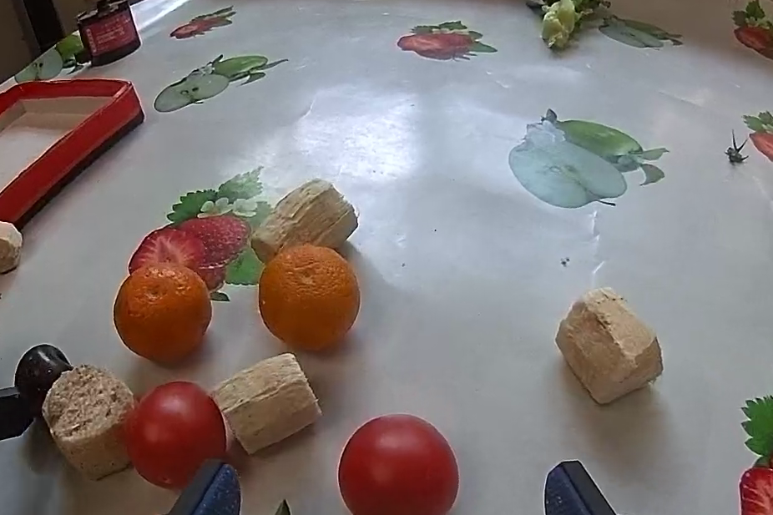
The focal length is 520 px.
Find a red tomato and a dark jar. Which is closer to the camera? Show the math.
Red tomato: at (398, 467), depth: about 12.6 cm
Dark jar: at (110, 37), depth: about 38.5 cm
Depths: 12.6 < 38.5
Answer: red tomato
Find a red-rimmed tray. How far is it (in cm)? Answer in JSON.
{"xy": [36, 135], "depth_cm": 31.4}
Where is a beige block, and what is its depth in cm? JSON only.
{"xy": [611, 350], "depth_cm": 14.2}
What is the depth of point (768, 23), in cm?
37.0
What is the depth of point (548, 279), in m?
0.192
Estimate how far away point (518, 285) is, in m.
0.191
